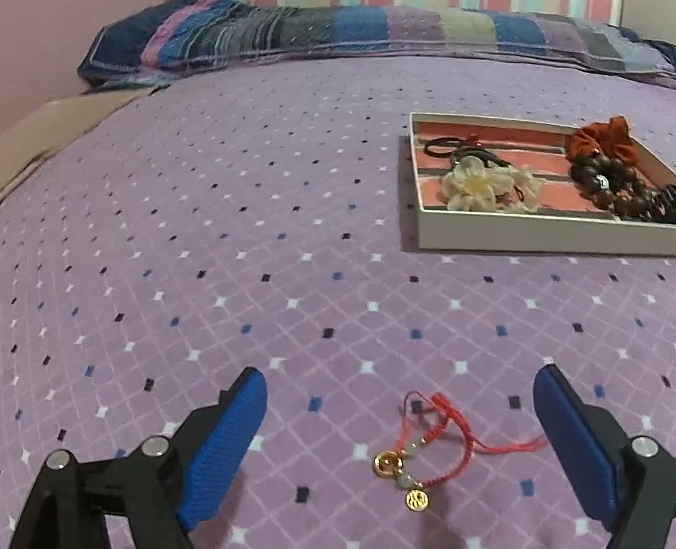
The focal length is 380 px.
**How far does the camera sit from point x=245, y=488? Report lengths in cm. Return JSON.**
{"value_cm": 16.0}

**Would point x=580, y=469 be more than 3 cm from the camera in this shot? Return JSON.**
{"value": true}

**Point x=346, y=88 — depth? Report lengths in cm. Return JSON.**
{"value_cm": 68.2}

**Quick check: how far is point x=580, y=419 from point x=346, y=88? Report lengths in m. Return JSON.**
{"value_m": 0.728}

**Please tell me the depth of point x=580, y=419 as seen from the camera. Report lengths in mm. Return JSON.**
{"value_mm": 73}

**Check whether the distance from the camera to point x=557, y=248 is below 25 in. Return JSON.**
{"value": true}

